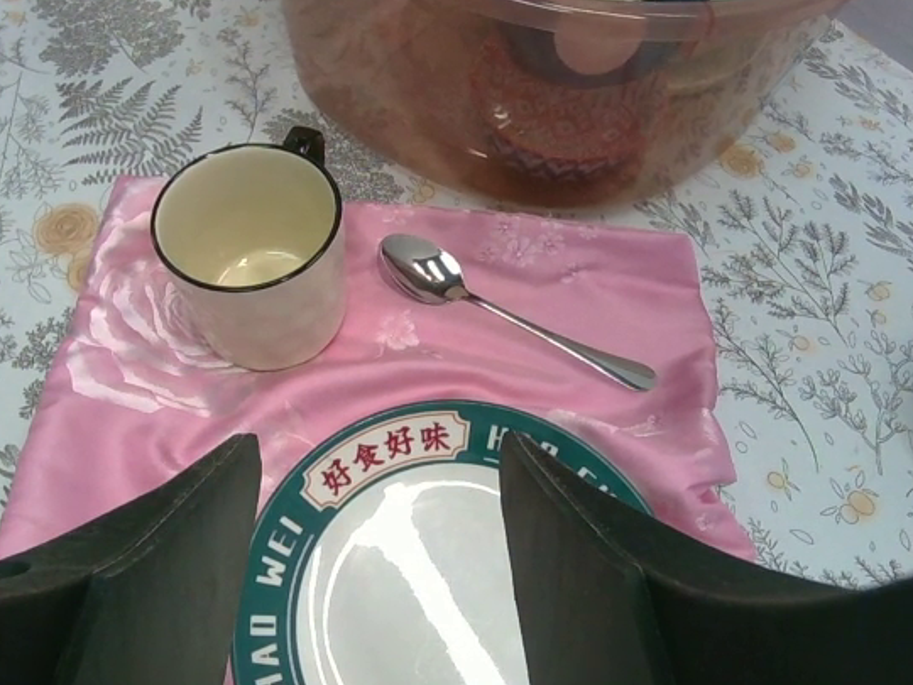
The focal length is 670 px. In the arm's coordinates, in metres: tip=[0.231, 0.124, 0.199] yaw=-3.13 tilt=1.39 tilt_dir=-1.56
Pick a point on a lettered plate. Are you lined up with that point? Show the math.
Lettered plate: at (377, 645)
Going straight down, the gripper lands at: (374, 599)
Gap right in the picture ≈ 0.002 m
Gap up in the picture ≈ -0.019 m
Picture right, in the arm's axes = (cos(yaw), sin(yaw)) = (cos(-3.13), sin(-3.13)) = (-1.000, -0.012)
Picture up, in the arm's axes = (-sin(yaw), cos(yaw)) = (0.012, -1.000)
Move = gap right × picture right + gap up × picture up = 0.002 × (-1.000, -0.012) + (-0.019) × (0.012, -1.000) = (-0.002, 0.019) m
New position = tip + move = (0.231, 0.124) + (-0.002, 0.019) = (0.229, 0.143) m
Distance to move = √((-0.002)² + 0.019²) = 0.019 m
Lined up (within 0.02 m)? 0.019 < 0.02, so yes
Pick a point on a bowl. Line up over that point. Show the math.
Bowl: at (393, 27)
Going straight down, the gripper lands at: (374, 599)
Gap right in the picture ≈ 0.006 m
Gap up in the picture ≈ 0.257 m
Picture right, in the arm's axes = (cos(yaw), sin(yaw)) = (cos(-3.13), sin(-3.13)) = (-1.000, -0.012)
Picture up, in the arm's axes = (-sin(yaw), cos(yaw)) = (0.012, -1.000)
Move = gap right × picture right + gap up × picture up = 0.006 × (-1.000, -0.012) + 0.257 × (0.012, -1.000) = (-0.003, -0.257) m
New position = tip + move = (0.231, 0.124) + (-0.003, -0.257) = (0.228, -0.133) m
Distance to move = √((-0.003)² + (-0.257)²) = 0.257 m
Already lined up (within 0.02 m)? 0.257 ≥ 0.02, so no
